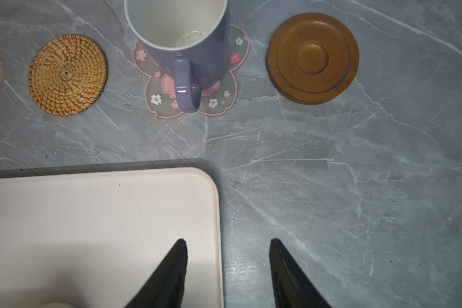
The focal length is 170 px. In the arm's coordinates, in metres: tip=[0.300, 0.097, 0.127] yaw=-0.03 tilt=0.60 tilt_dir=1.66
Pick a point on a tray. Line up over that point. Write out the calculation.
Tray: at (94, 213)
Where the gripper would land: (233, 206)
Offset right in the picture ≈ -0.170 m
Offset up in the picture ≈ -0.008 m
Picture right, in the arm's axes = (cos(yaw), sin(yaw)) = (cos(-0.03), sin(-0.03)) = (1.000, -0.030)
Picture up, in the arm's axes = (-sin(yaw), cos(yaw)) = (0.030, 1.000)
Move = offset right × picture right + offset up × picture up = -0.170 × (1.000, -0.030) + (-0.008) × (0.030, 1.000) = (-0.170, -0.003) m
New position = tip + move = (0.300, 0.097) + (-0.170, -0.003) = (0.130, 0.094) m
Distance to move = √((-0.170)² + (-0.003)²) = 0.170 m
Lined up before moving (within 0.02 m)? 0.170 ≥ 0.02, so no
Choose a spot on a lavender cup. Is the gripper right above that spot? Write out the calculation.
Lavender cup: at (184, 53)
Where the gripper would land: (233, 206)
Offset right in the picture ≈ -0.036 m
Offset up in the picture ≈ 0.128 m
Picture right, in the arm's axes = (cos(yaw), sin(yaw)) = (cos(-0.03), sin(-0.03)) = (1.000, -0.030)
Picture up, in the arm's axes = (-sin(yaw), cos(yaw)) = (0.030, 1.000)
Move = offset right × picture right + offset up × picture up = -0.036 × (1.000, -0.030) + 0.128 × (0.030, 1.000) = (-0.032, 0.129) m
New position = tip + move = (0.300, 0.097) + (-0.032, 0.129) = (0.268, 0.226) m
Distance to move = √((-0.032)² + 0.129²) = 0.133 m
Lined up (within 0.02 m)? 0.133 ≥ 0.02, so no
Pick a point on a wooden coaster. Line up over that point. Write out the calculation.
Wooden coaster: at (312, 57)
Where the gripper would land: (233, 206)
Offset right in the picture ≈ 0.101 m
Offset up in the picture ≈ 0.172 m
Picture right, in the arm's axes = (cos(yaw), sin(yaw)) = (cos(-0.03), sin(-0.03)) = (1.000, -0.030)
Picture up, in the arm's axes = (-sin(yaw), cos(yaw)) = (0.030, 1.000)
Move = offset right × picture right + offset up × picture up = 0.101 × (1.000, -0.030) + 0.172 × (0.030, 1.000) = (0.106, 0.169) m
New position = tip + move = (0.300, 0.097) + (0.106, 0.169) = (0.406, 0.266) m
Distance to move = √(0.106² + 0.169²) = 0.199 m
Lined up before moving (within 0.02 m)? 0.199 ≥ 0.02, so no
